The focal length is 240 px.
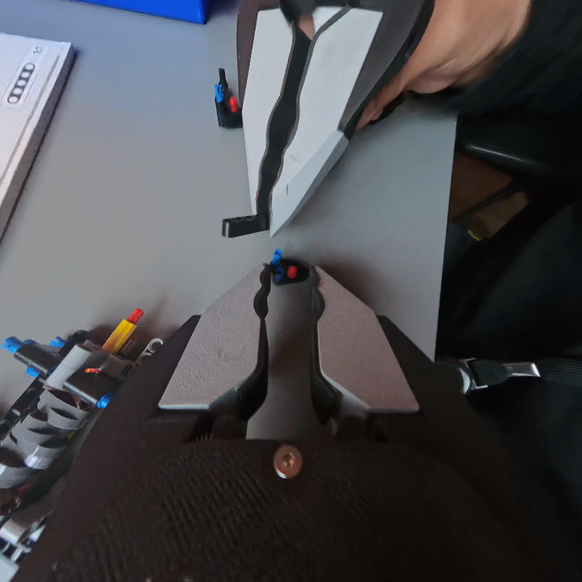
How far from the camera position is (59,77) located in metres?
0.181

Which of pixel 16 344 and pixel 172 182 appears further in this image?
pixel 172 182

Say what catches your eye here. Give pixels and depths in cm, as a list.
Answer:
- red pin [293, 271]: 14.7 cm

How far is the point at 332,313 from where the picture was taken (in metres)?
0.095

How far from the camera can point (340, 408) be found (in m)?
0.068

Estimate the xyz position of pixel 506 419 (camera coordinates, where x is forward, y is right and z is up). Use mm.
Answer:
(145, 128, -76)

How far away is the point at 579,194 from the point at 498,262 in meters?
0.135

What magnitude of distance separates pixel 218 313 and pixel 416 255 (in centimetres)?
14.4

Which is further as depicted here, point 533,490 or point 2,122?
point 2,122

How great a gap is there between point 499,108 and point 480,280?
0.501 feet

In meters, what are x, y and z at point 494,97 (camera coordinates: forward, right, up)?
(0.194, 0.162, 0.154)

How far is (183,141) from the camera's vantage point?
180 millimetres

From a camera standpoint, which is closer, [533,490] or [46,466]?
[46,466]

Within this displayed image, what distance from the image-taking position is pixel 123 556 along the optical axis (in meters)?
0.039

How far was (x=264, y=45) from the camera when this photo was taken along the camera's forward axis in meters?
0.120

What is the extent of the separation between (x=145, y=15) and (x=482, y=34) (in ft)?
0.858

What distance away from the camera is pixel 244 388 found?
68 millimetres

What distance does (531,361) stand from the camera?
13.7cm
